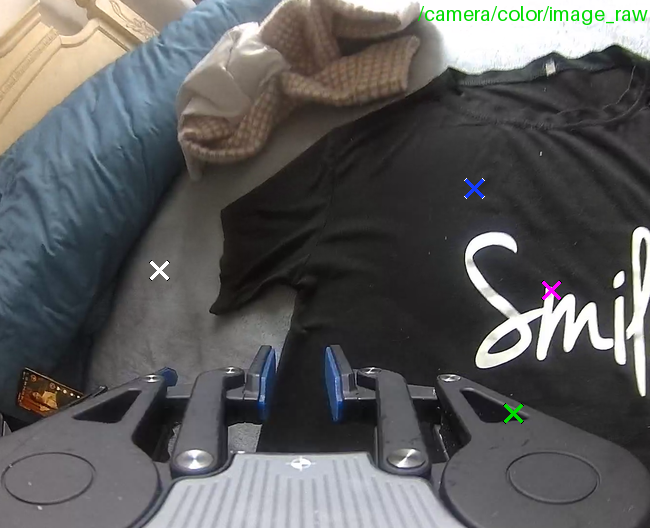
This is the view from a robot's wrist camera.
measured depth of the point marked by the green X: 7 cm
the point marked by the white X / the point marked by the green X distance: 52 cm
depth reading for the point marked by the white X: 50 cm
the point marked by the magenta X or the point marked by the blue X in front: the point marked by the magenta X
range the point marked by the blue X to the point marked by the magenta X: 10 cm
